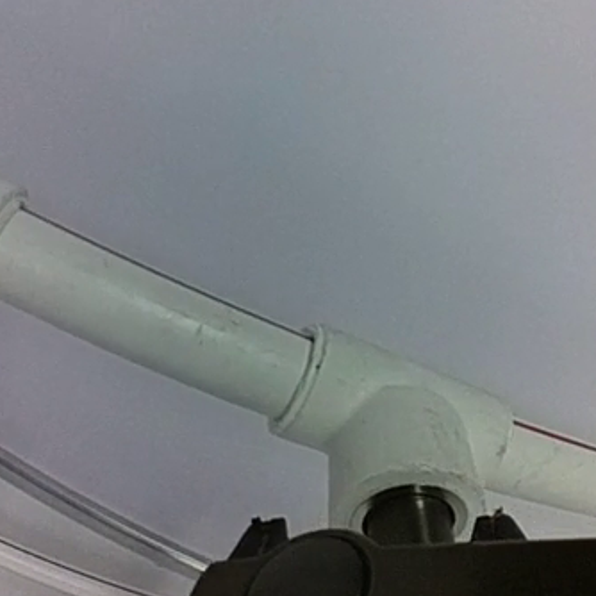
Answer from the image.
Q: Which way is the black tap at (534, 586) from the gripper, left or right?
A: right
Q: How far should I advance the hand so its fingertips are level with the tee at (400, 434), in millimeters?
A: 44 mm
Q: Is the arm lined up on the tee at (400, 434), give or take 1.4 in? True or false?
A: true
